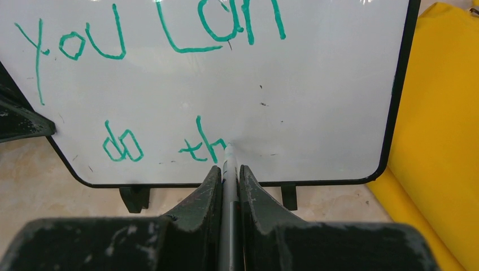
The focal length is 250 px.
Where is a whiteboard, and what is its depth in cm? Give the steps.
Position in the image: (162, 79)
Edges: (23, 93), (399, 93)
Size in pixels = 399 - 23 = 376 px
Real size ≈ 30.4 cm
Depth = focal length · real size / size in pixels = 250 · 30.4 / 376 = 20.2 cm
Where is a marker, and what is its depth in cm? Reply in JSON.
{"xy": [230, 259], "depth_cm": 8.0}
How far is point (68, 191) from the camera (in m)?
0.287
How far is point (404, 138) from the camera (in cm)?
19.5
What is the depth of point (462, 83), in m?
0.205
